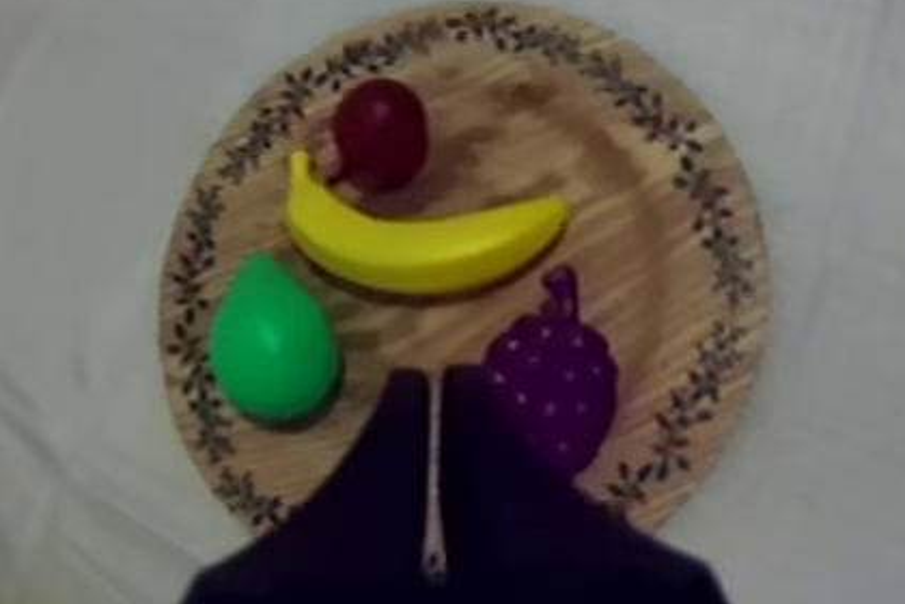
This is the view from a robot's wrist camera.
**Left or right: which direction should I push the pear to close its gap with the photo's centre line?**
right

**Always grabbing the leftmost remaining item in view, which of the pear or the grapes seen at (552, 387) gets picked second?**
the grapes

